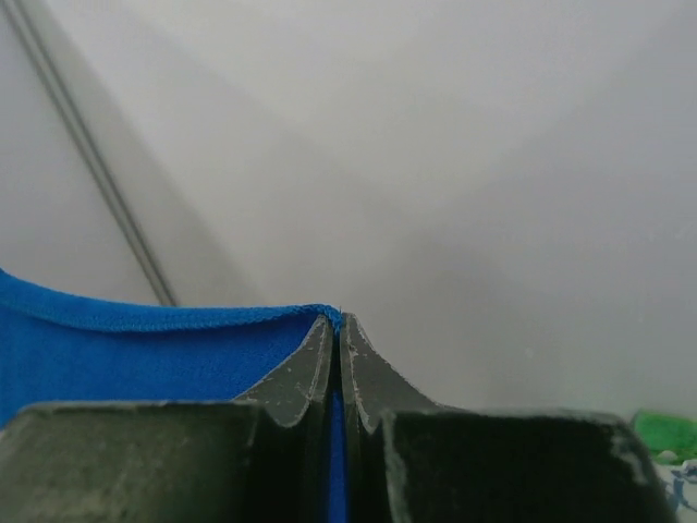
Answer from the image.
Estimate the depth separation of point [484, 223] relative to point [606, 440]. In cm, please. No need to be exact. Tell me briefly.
Looks like 52 cm.

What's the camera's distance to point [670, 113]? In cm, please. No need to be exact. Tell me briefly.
41 cm.

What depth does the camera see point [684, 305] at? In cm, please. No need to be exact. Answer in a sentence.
I'd estimate 50 cm.

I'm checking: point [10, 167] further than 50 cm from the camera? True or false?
true

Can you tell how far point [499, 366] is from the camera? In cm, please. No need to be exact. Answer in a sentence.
I'd estimate 68 cm.

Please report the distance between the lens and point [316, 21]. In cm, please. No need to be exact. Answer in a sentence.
The depth is 50 cm.

